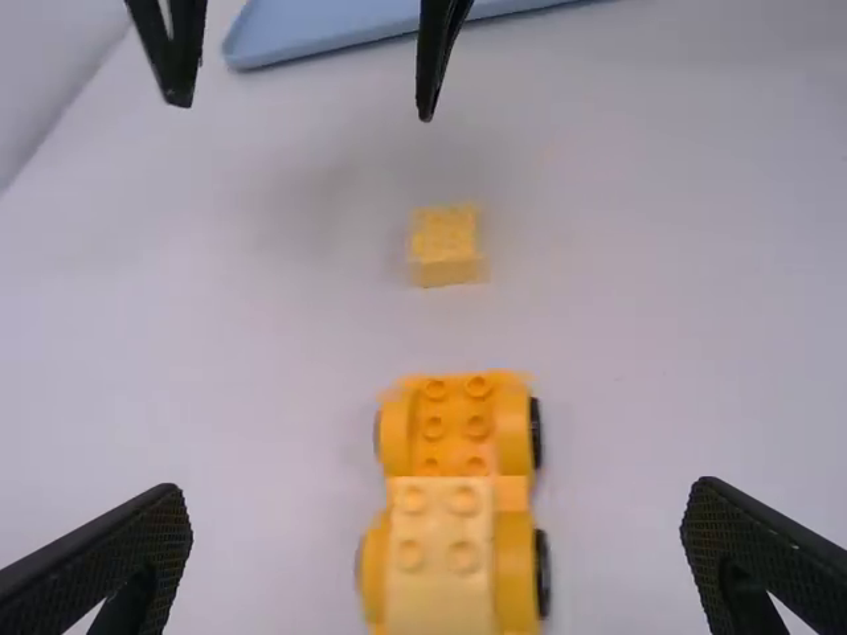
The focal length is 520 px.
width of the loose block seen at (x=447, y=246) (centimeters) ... 3.5
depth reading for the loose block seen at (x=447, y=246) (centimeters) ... 24.8
